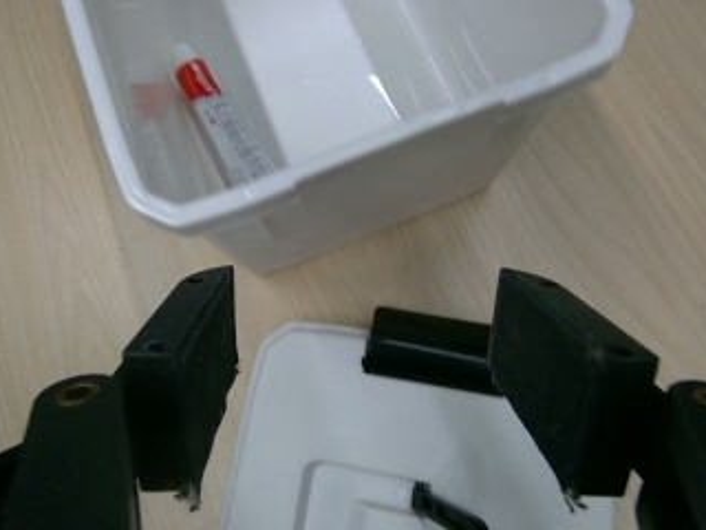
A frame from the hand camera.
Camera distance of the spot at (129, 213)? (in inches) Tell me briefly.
The spot at (129, 213) sits 11.3 inches from the camera.
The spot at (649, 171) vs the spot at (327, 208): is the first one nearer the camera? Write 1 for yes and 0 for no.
0
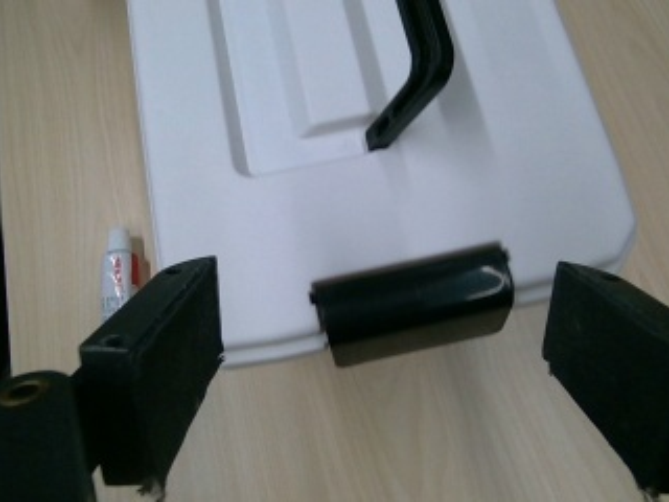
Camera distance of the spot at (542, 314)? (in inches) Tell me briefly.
The spot at (542, 314) sits 11.8 inches from the camera.
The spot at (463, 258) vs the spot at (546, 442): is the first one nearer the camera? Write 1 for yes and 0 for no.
1
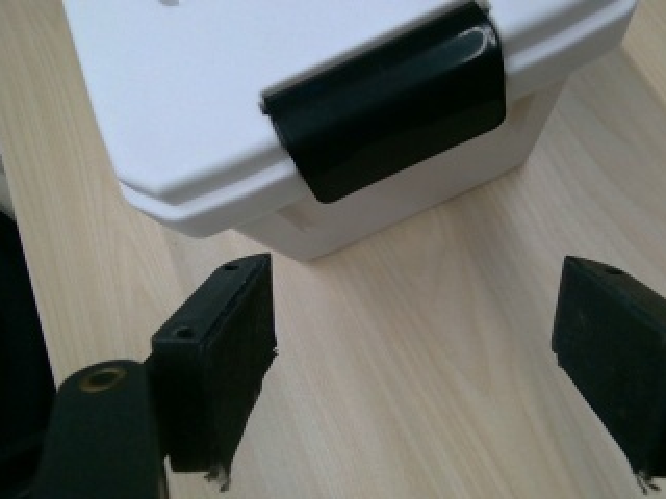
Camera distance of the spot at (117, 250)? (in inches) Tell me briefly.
The spot at (117, 250) sits 12.2 inches from the camera.
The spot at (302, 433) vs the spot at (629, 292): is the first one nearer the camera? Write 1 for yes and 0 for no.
0
